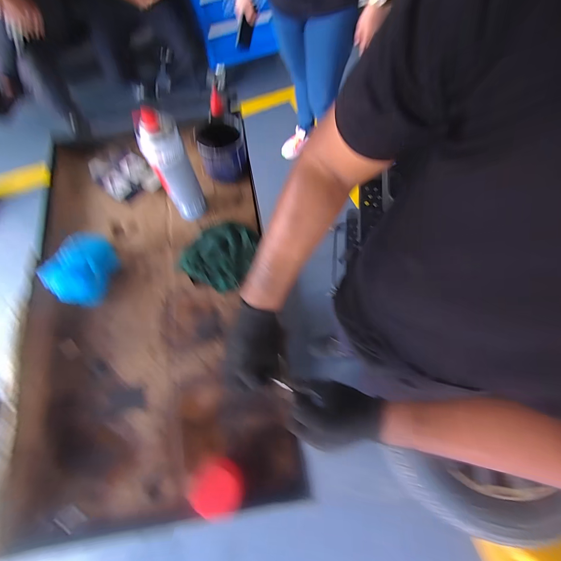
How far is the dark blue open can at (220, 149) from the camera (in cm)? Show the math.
Edges: (226, 114), (226, 183)
True size ≈ 15.0 cm
Apparent size = 183 - 114 = 69 px
Focal length ≈ 270 px
Depth = focal length · true size / apparent size = 270 · 15.0 / 69 = 58.7 cm
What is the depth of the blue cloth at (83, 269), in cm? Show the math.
Edges: (110, 242), (56, 298)
True size ≈ 15.3 cm
Apparent size = √((110 - 56)² + (298 - 242)²) = 78 px
Depth = focal length · true size / apparent size = 270 · 15.3 / 78 = 53.0 cm
